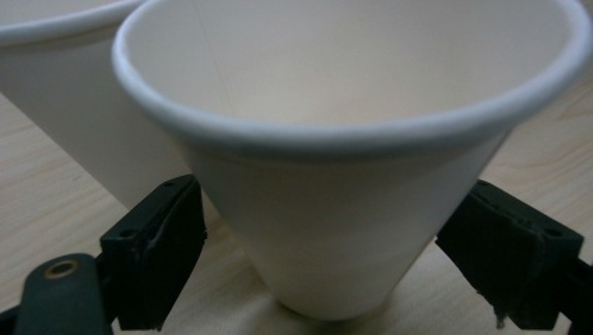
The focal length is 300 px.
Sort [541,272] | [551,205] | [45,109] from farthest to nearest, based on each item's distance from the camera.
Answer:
[551,205] > [45,109] > [541,272]

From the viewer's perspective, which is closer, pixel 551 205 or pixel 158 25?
pixel 158 25

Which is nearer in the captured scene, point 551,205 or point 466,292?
point 466,292

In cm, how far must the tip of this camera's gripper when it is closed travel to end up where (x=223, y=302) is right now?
6.8

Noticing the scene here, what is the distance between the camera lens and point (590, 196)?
155mm

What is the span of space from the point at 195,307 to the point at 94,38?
108 mm

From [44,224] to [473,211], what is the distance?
0.693 feet

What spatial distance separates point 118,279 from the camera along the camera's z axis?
2.55 inches

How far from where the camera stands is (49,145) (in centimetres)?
22.4

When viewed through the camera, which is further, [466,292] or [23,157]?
[23,157]

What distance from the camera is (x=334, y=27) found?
0.363 ft

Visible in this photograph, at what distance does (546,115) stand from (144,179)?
0.246 meters

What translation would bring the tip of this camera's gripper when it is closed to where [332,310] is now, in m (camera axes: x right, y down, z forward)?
(0.003, 0.044, -0.005)

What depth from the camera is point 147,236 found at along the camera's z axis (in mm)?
68

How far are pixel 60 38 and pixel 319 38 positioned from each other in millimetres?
71

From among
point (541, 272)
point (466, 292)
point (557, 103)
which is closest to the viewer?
point (541, 272)

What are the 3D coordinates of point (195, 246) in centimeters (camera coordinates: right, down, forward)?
(-2.9, 2.3, 8.7)

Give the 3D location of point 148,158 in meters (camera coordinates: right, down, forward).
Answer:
(-0.053, -0.003, 0.109)

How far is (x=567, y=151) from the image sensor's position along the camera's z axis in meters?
0.178

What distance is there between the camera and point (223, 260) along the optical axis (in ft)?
0.477

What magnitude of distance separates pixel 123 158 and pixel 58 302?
6.5 centimetres

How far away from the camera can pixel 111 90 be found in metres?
0.086

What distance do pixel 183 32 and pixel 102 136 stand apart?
4.6cm

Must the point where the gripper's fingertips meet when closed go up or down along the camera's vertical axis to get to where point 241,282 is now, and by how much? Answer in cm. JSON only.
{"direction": "down", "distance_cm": 4.4}

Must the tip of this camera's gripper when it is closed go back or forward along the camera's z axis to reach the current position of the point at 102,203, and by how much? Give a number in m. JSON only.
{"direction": "forward", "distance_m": 0.065}

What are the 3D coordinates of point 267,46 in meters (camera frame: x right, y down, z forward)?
(-0.010, -0.041, 0.103)

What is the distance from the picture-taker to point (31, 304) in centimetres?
5.1
